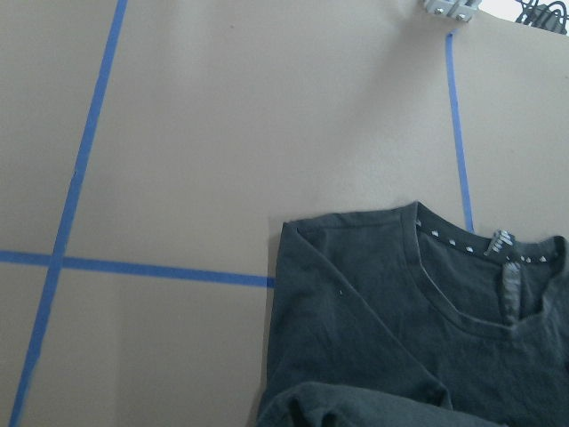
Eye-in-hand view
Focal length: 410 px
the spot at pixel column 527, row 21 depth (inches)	26.8
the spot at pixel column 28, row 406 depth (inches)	12.2
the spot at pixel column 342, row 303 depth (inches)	15.1
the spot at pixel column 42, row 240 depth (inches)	13.8
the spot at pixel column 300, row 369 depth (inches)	13.9
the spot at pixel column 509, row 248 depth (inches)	17.3
